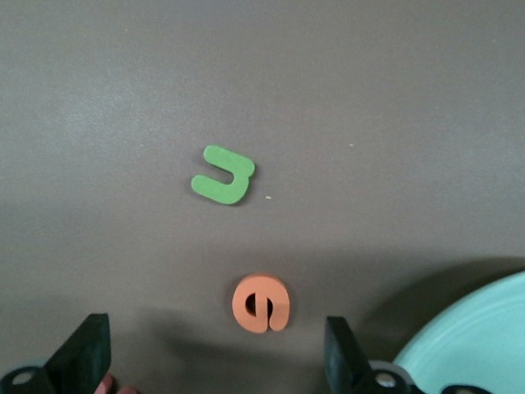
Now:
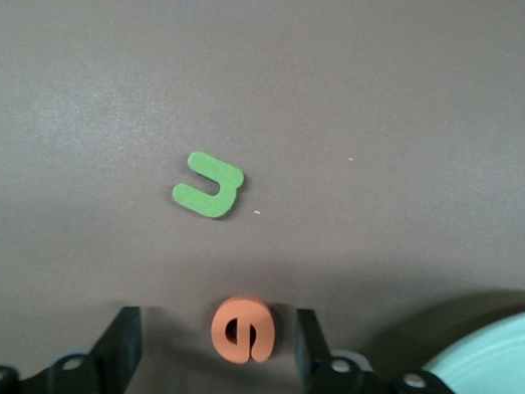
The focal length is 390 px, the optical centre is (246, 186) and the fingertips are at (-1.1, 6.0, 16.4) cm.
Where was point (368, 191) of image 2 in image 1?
[369, 173]
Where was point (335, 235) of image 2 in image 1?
[340, 215]
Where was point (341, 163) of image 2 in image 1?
[343, 149]
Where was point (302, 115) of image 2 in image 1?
[305, 106]
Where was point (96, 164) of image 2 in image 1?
[120, 161]
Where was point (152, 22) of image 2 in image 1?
[163, 28]
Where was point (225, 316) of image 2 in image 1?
[244, 291]
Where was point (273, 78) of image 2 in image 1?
[277, 74]
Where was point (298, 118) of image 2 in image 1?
[302, 109]
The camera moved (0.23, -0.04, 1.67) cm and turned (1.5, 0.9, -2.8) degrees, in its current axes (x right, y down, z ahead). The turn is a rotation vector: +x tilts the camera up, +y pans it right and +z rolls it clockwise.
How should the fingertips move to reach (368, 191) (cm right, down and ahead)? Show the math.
Match in image 1: (369, 173)
Lens distortion: small
With the camera's turn undone = (369, 173) rotated by (-1.5, -0.9, 2.8) degrees = (362, 189)
Shift in x = 362 - 368 = -6 px, too small to triangulate
Depth ≈ 16.4 cm
Right of the camera = (x - centre x) · depth / focal length = (368 - 246) · 16.4 / 390 = 5.1 cm
Down from the camera = (y - centre y) · depth / focal length = (191 - 186) · 16.4 / 390 = 0.2 cm
Offset = (right, down, depth) - fingertips = (5.1, 0.2, 16.4) - (-1.1, 6.0, 16.4) = (6.2, -5.8, 0.0) cm
Would the fingertips close on that exact spot? no
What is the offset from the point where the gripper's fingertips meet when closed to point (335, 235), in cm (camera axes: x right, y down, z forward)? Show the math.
Match in image 1: (340, 215)
Lens distortion: small
With the camera's turn undone = (340, 215) rotated by (-1.5, -0.9, 2.8) degrees = (332, 230)
Shift in y = 230 - 235 = -5 px, too small to triangulate
Depth ≈ 16.3 cm
Right of the camera = (x - centre x) · depth / focal length = (335 - 246) · 16.3 / 390 = 3.7 cm
Down from the camera = (y - centre y) · depth / focal length = (235 - 186) · 16.3 / 390 = 2.0 cm
Offset = (right, down, depth) - fingertips = (3.7, 2.0, 16.3) - (-1.1, 6.0, 16.4) = (4.8, -4.0, -0.1) cm
Would the fingertips close on that exact spot? no
